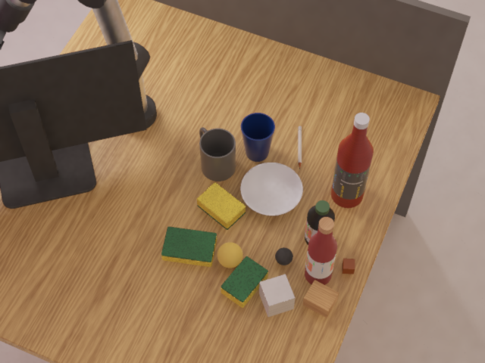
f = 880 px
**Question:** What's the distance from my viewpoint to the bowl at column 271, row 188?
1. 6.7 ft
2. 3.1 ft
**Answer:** 1

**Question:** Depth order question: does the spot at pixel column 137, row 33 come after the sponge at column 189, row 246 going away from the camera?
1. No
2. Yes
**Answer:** 2

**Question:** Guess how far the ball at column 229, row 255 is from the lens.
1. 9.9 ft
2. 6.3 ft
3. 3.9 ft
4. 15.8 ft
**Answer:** 2

